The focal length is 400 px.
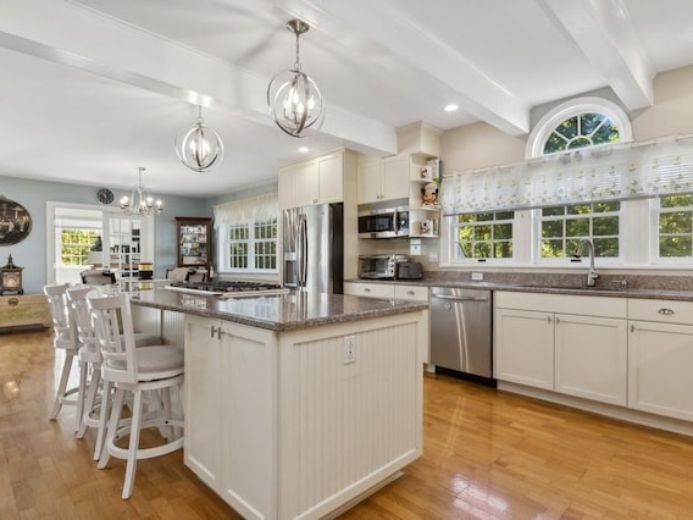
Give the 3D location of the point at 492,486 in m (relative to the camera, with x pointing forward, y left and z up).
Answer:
(2.00, -0.73, -1.13)

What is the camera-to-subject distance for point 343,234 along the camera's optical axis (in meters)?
4.56

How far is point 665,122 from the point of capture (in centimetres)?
310

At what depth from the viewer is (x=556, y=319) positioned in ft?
10.1

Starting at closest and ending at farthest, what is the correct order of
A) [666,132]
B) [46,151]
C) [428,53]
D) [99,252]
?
1. [428,53]
2. [666,132]
3. [46,151]
4. [99,252]

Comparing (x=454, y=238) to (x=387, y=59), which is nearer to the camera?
(x=387, y=59)

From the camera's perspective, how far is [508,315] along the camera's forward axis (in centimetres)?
335

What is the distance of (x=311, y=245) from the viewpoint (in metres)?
4.68

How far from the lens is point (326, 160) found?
15.6 ft

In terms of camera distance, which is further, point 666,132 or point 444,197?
point 444,197

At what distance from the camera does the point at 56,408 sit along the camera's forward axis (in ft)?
9.11

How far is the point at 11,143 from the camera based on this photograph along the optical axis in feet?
14.6

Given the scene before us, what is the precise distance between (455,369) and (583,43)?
8.78ft

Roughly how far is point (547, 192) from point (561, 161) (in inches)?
11.0

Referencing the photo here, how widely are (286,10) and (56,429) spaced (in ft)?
9.66

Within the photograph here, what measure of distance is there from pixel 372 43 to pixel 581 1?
1030 mm

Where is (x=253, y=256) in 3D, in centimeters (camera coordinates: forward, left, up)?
(724, 171, 6)

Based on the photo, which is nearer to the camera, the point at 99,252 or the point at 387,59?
the point at 387,59

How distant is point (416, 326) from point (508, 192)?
2321 mm

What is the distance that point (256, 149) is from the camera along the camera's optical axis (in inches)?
190

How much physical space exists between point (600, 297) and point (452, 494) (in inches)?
72.6

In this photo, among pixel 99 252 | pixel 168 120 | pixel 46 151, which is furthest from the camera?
pixel 99 252

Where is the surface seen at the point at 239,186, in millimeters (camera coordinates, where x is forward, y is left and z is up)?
(7188, 1947, 1345)
